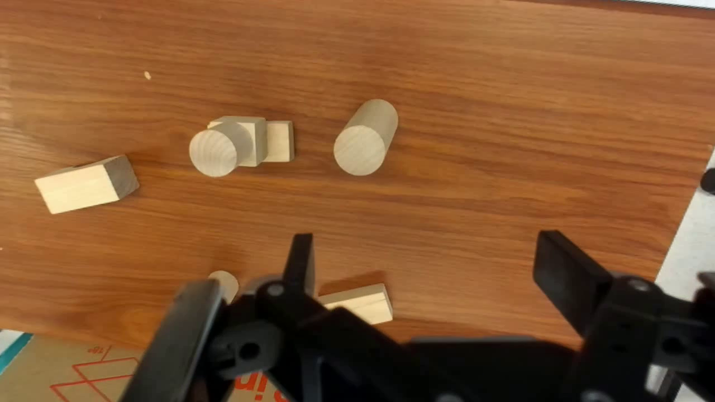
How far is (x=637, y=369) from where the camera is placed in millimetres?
78

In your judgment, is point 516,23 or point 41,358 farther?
point 41,358

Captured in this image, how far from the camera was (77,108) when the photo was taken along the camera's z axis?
0.332 metres

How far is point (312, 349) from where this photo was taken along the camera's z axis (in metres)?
0.090

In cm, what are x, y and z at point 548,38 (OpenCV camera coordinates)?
(12.6, -11.0, 27.4)

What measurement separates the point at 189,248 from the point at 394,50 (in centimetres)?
24.5

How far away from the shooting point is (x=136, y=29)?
0.991 ft

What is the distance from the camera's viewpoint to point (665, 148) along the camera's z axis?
0.962 ft

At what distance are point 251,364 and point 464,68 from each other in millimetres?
245

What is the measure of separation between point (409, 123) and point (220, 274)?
21.3 cm

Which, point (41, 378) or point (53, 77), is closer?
point (53, 77)

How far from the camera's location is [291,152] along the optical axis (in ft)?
1.038

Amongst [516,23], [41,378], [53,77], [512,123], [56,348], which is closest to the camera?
[516,23]

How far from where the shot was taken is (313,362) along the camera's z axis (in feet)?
0.305

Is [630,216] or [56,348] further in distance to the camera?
[56,348]

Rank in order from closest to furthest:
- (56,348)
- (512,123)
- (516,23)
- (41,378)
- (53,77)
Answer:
(516,23)
(512,123)
(53,77)
(41,378)
(56,348)

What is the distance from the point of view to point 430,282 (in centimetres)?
35.6

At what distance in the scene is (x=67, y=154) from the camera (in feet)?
1.143

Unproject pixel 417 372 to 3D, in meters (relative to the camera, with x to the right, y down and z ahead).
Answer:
(0.011, 0.031, 0.075)

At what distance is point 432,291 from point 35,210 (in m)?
0.366

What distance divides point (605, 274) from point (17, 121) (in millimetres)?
430

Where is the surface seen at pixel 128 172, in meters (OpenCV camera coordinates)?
(-0.191, -0.025, 0.340)

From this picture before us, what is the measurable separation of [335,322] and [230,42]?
0.266 meters
